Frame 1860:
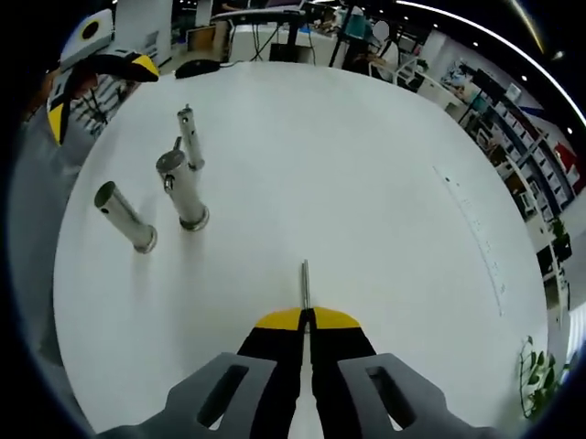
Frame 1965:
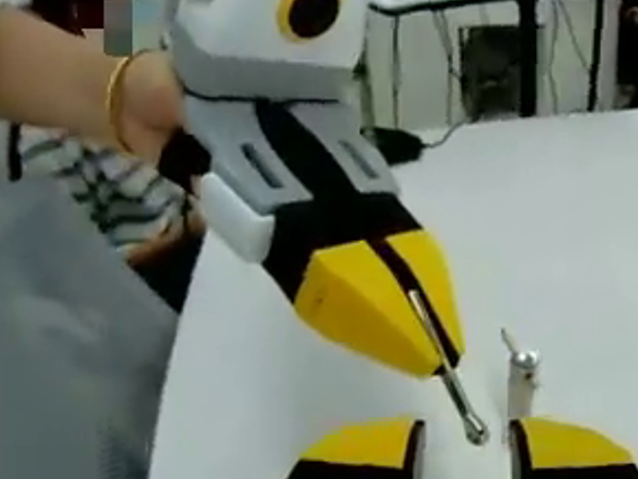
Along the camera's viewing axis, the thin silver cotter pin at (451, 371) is 13.1 centimeters out.
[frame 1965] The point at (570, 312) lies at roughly 28.2 centimeters from the camera.
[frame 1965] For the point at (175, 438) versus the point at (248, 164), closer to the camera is the point at (248, 164).
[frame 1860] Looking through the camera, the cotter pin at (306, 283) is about 13.6 centimeters away.
